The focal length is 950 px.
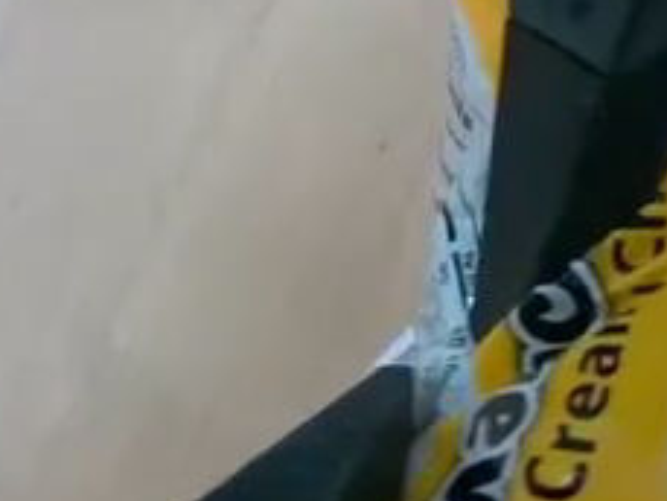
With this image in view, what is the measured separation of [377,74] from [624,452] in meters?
0.164

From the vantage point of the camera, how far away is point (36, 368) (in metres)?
0.204

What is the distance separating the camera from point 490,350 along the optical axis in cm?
9.2

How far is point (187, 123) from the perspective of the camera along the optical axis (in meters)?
0.219

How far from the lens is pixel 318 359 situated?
0.212 meters

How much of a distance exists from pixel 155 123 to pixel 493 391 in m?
0.146

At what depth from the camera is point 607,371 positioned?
81 millimetres

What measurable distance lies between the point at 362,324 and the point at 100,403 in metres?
0.057

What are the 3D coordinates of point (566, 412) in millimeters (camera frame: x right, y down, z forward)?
(21, 14, 81)

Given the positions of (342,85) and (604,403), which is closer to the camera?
(604,403)

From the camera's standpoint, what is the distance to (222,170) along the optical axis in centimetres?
21.8

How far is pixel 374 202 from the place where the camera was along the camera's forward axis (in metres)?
0.221

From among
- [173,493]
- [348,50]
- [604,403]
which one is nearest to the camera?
[604,403]

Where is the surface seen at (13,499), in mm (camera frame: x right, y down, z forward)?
(-62, 49, 199)

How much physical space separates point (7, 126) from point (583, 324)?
161 millimetres

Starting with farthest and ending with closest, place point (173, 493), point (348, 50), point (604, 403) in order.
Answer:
point (348, 50) → point (173, 493) → point (604, 403)

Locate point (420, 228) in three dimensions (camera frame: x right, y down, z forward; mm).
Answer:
(21, -5, 221)

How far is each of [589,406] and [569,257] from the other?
0.054 feet

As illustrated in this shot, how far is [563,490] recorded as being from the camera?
0.251 ft

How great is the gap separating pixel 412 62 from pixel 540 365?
0.154 metres

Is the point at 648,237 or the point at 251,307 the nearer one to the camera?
the point at 648,237

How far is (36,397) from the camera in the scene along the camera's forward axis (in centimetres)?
20.3

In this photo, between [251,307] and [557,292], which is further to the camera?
[251,307]
